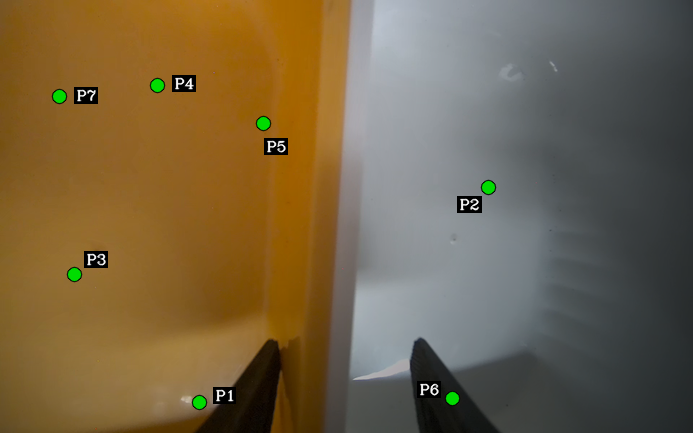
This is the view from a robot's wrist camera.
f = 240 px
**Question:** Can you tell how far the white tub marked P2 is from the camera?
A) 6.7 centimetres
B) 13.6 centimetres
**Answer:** B)

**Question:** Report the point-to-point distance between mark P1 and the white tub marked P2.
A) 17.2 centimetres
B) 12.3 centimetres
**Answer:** A)

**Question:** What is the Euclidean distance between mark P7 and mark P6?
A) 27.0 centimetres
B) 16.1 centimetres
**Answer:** B)

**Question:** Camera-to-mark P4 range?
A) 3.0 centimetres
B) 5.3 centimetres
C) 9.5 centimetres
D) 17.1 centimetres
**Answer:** C)

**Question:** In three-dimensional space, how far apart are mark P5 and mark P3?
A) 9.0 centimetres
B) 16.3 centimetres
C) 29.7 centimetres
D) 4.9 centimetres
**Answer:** A)

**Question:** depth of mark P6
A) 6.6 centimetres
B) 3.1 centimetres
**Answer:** A)

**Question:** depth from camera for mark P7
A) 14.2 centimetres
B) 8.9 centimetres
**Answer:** B)

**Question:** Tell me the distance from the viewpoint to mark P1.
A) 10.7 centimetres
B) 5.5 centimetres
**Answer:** A)

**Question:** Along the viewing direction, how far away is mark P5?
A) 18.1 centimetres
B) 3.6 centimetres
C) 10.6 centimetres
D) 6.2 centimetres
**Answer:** C)

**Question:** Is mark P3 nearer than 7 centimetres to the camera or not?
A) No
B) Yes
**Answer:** A)

